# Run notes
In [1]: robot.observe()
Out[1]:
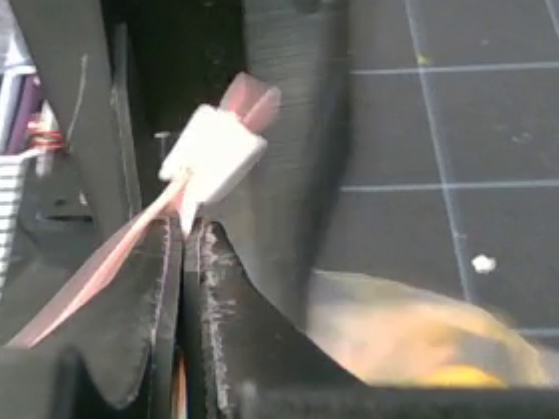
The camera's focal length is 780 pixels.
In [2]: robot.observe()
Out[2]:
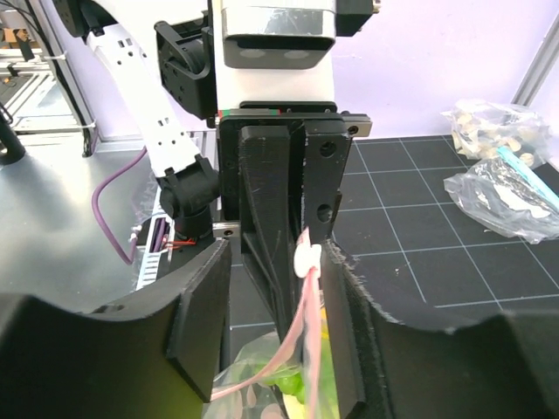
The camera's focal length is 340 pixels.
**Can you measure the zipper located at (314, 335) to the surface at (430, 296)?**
Straight line: 41.3 cm.

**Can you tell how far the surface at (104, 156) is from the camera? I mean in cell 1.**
Around 15.7 cm.

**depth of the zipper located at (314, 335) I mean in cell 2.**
Roughly 15.9 cm from the viewpoint.

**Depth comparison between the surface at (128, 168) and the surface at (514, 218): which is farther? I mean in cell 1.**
the surface at (514, 218)

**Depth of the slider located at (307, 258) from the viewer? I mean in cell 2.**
16.9 cm from the camera.

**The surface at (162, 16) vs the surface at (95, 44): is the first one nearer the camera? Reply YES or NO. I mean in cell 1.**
NO

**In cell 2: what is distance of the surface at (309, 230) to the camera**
It's about 17.5 cm away.

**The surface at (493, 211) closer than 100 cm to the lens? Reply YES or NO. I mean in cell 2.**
YES

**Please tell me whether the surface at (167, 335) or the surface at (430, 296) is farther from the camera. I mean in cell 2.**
The surface at (430, 296), I'd say.

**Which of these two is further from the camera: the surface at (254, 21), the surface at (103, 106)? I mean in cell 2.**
Farther: the surface at (103, 106)

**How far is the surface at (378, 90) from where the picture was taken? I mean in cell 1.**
Estimated at 57.8 cm.

